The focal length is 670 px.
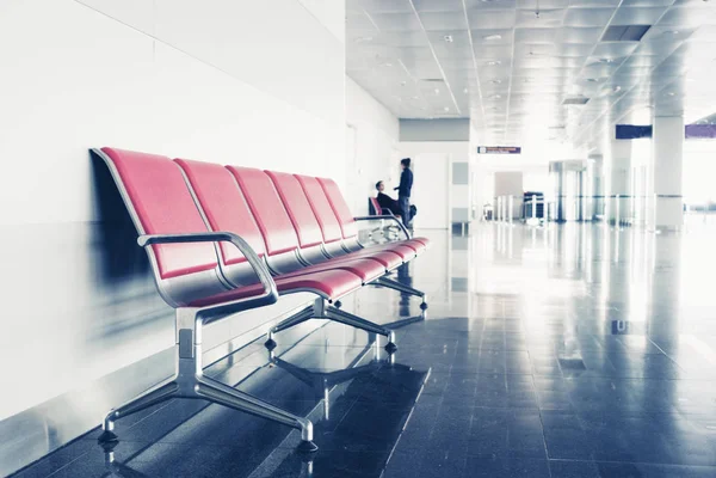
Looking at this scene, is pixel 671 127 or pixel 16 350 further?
pixel 671 127

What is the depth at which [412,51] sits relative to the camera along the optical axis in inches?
424

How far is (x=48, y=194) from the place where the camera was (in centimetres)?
196

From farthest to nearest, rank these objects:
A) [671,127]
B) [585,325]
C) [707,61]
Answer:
1. [671,127]
2. [707,61]
3. [585,325]

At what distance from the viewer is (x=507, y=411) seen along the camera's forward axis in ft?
7.52

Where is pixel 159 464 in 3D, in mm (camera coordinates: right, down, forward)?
(-551, 624, 1853)

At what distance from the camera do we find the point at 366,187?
15.5m

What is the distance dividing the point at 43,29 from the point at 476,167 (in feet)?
84.2

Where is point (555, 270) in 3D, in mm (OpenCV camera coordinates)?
(2115, 339, 7148)

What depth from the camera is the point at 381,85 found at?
14.1m

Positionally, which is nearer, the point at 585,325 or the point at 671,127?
the point at 585,325

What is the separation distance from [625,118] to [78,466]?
19.0 meters

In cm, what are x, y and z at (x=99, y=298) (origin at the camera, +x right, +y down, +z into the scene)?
(-86, 20, 221)

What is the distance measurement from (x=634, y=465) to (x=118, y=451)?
1.46 meters

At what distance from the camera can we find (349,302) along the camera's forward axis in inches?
189

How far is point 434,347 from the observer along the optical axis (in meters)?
3.33

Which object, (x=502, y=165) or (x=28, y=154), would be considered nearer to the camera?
(x=28, y=154)

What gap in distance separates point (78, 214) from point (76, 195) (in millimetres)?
60

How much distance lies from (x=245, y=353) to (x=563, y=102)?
554 inches

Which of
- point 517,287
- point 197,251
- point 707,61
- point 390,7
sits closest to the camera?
point 197,251

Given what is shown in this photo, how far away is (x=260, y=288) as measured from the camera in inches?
80.7

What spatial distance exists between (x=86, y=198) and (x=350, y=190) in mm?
11751

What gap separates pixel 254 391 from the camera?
2580 mm
